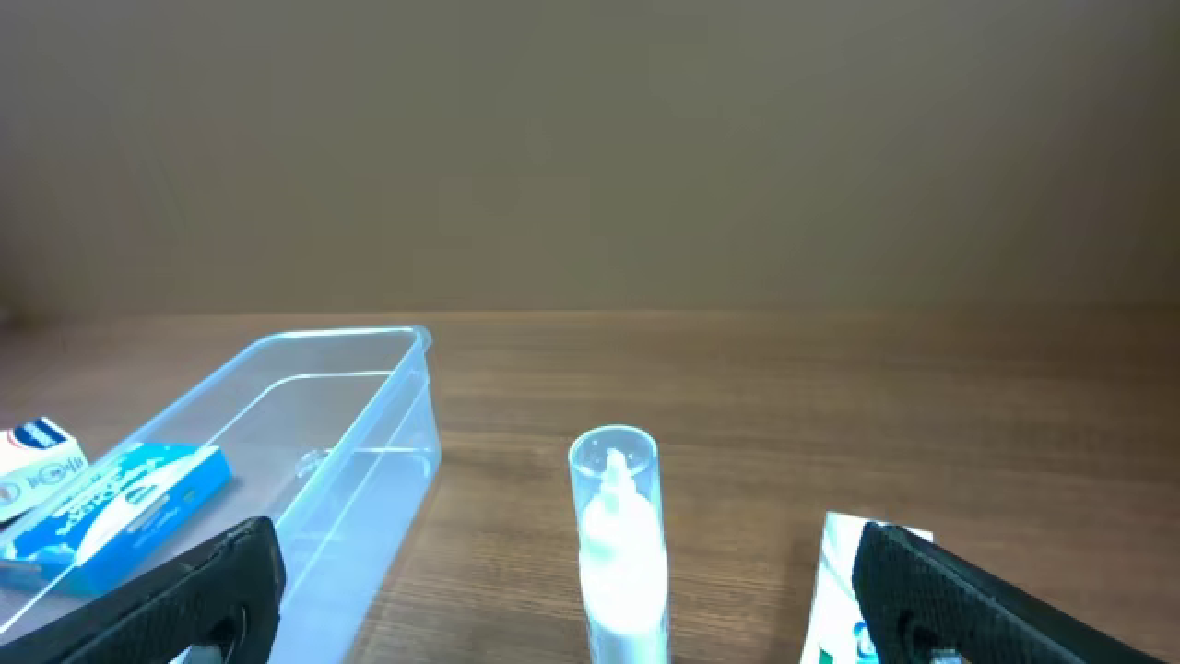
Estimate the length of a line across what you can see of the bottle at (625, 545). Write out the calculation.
True size ≈ 2.8 cm
Endpoints: (579, 549), (662, 542)
Size in pixels = √((662 − 579)² + (549 − 542)²) = 83 px
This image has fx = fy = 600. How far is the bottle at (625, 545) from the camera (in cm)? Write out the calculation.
Distance = focal length × true size ÷ size in pixels = 600 × 2.8 ÷ 83 = 20.2 cm
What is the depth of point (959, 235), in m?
0.523
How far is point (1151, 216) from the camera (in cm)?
48.5
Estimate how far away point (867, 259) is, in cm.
55.0
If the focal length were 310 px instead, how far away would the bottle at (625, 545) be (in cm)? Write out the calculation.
Distance = focal length × true size ÷ size in pixels = 310 × 2.8 ÷ 83 = 10.5 cm
